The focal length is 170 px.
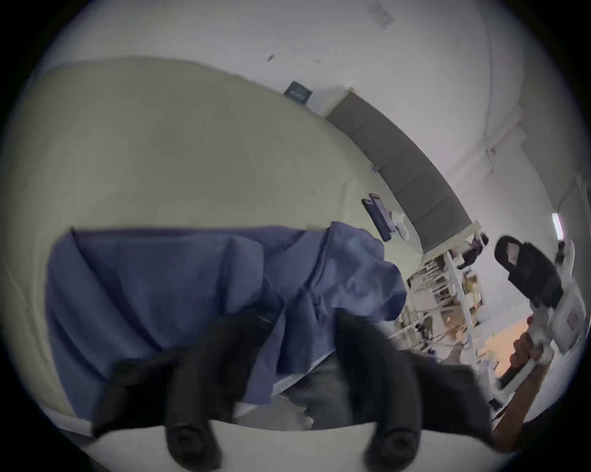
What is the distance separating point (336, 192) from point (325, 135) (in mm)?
430

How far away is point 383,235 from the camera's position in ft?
1.56

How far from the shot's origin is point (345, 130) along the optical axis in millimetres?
968

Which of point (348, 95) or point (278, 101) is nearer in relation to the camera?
point (278, 101)

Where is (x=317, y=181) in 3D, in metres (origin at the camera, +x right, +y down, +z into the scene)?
(0.048, -0.123, 0.372)

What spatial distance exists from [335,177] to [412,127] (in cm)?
182.8

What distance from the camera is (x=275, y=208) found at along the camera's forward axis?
238mm

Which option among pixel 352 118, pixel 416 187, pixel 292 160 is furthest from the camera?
pixel 352 118

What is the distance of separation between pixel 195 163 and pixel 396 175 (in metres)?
0.89

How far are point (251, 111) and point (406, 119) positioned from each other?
179.8 cm

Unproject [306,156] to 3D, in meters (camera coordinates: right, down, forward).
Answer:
(0.027, -0.205, 0.414)

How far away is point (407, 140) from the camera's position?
2.339ft

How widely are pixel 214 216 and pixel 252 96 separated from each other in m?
0.58

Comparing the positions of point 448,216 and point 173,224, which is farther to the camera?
point 448,216

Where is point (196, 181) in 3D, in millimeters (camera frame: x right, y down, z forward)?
(-117, -65, 177)

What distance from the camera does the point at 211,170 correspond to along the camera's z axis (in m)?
0.20

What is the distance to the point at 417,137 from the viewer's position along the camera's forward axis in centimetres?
149.0

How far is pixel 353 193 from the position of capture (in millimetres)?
484

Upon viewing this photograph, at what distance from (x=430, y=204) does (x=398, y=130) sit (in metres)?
0.45

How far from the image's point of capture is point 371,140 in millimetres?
849

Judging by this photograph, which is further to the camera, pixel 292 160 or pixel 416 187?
pixel 416 187

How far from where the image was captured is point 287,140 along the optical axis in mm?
400

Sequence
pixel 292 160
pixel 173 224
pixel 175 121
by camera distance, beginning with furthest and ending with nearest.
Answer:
pixel 292 160
pixel 175 121
pixel 173 224
